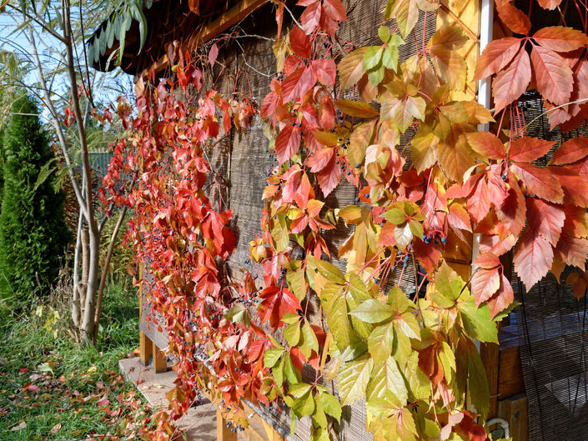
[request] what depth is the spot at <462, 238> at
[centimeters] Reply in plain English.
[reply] Looking through the camera, the spot at <462, 238> is about 88.3 centimeters away.
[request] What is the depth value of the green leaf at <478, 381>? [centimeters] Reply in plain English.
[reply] The green leaf at <478, 381> is at a depth of 86.8 centimeters.
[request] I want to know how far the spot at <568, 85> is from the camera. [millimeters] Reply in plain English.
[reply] The spot at <568, 85> has a depth from the camera of 745 millimeters.
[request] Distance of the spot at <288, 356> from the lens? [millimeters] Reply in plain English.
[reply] Measured from the camera, the spot at <288, 356> is 1249 millimeters away.
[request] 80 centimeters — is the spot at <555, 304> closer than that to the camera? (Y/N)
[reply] N
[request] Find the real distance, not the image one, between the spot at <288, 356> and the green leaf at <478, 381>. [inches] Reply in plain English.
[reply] The direct distance between the spot at <288, 356> and the green leaf at <478, 381> works out to 19.1 inches.
